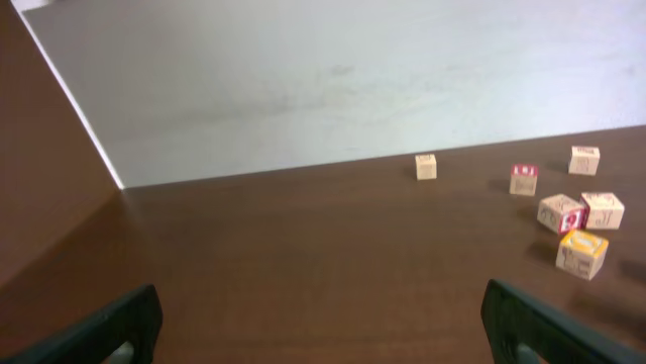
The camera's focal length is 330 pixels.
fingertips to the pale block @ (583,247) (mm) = 325
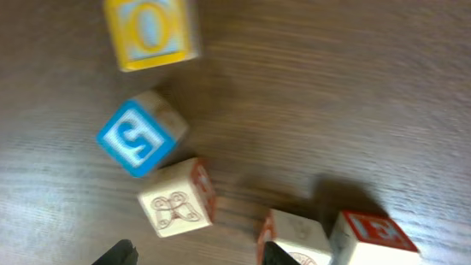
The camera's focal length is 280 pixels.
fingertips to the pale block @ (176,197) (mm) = 50
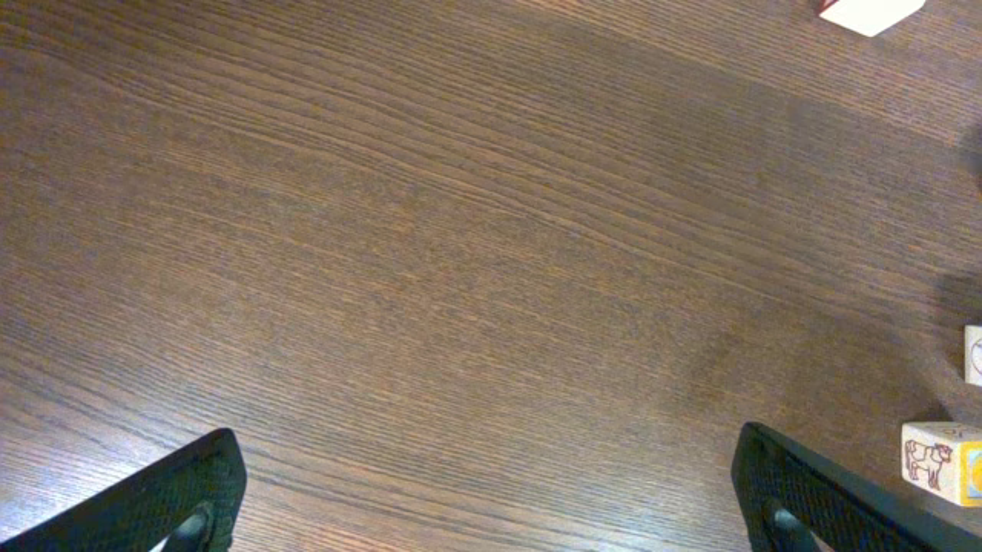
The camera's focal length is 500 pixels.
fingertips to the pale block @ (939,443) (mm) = 264
